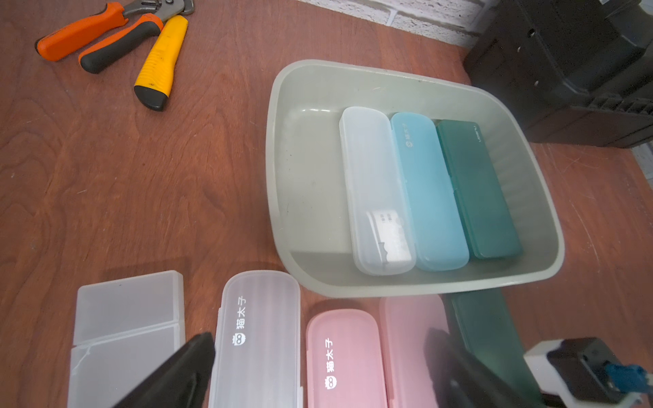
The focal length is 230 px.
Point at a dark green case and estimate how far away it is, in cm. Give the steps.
Position in the image: (490, 233)
Opposite edges: (452, 120), (498, 257)
Span in pixels = sqrt((498 - 452)^2 + (257 - 120)^2) = 145 px
True span: about 19.2 cm
Distance from the camera = focal length * true span / span in pixels = 230 * 19.2 / 145 = 30.5 cm
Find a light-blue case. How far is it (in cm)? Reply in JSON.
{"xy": [440, 244], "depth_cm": 28.2}
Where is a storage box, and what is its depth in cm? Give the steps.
Position in the image: (316, 88)
Opposite edges: (409, 74), (418, 293)
Span in pixels = sqrt((418 - 409)^2 + (293 - 74)^2) = 219 px
True span: about 26.0 cm
Distance from the camera = focal length * true span / span in pixels = 230 * 26.0 / 219 = 27.3 cm
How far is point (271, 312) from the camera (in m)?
0.217
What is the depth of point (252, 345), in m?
0.207
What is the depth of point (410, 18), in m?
0.448
